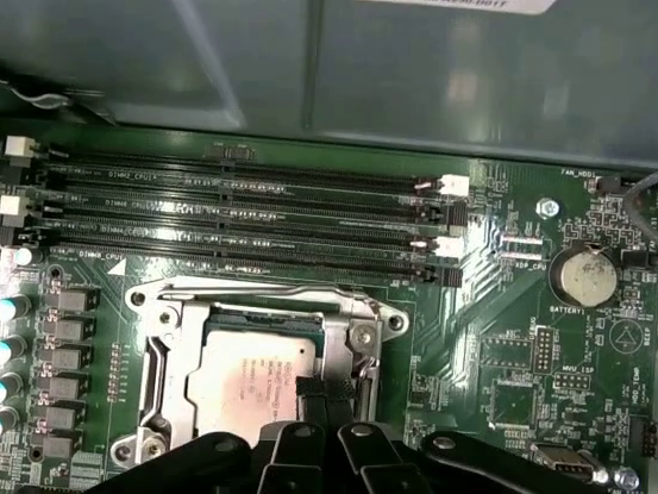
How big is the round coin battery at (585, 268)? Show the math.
Physical size ≈ 2.2 cm
Opposite edges: (576, 304), (592, 244)
Size in the image = √((592 − 576)² + (304 − 244)²) = 62 px
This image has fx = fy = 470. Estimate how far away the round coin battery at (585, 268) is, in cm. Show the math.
Distance = focal length × physical size / size in the image = 470 × 2.2 / 62 = 16.7 cm
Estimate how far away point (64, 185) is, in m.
0.17
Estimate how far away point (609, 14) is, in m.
0.07
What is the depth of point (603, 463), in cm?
16.8
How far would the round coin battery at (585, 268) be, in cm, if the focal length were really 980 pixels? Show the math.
Distance = focal length × physical size / size in the image = 980 × 2.2 / 62 = 34.8 cm
